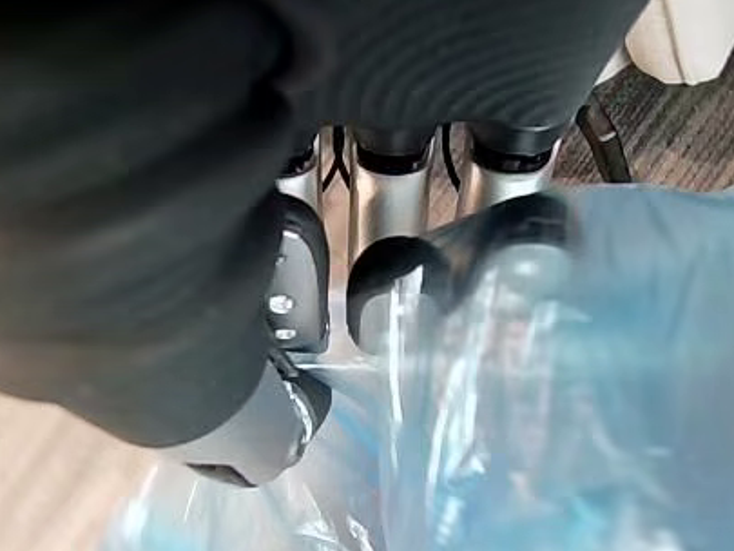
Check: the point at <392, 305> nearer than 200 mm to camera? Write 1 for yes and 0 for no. 1
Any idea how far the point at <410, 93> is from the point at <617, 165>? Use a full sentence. From the point at <410, 93> to the point at <617, 165> it is 521 mm.
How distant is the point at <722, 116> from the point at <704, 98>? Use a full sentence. In the real scene, the point at <704, 98> and the point at <722, 116> are separated by 27 mm, point to point.
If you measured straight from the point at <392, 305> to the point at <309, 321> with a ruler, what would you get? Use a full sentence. The straight-line distance between the point at <392, 305> and the point at <309, 321> is 18 mm.
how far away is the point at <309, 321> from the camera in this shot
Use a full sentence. Relative to the camera, the point at <309, 321> sits at a depth of 117 mm.
